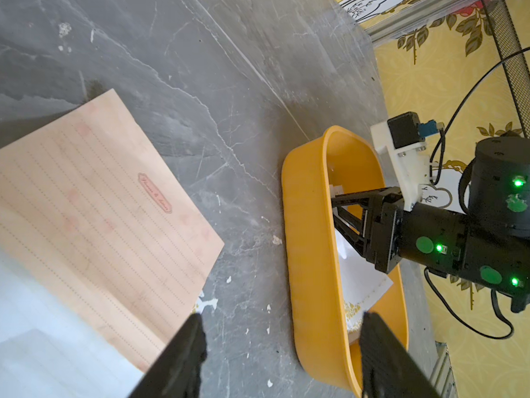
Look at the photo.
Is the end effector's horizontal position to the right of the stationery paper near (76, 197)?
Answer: yes
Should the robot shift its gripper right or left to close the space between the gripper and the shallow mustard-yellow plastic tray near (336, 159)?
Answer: right
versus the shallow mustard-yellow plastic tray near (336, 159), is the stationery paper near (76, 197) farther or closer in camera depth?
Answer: closer
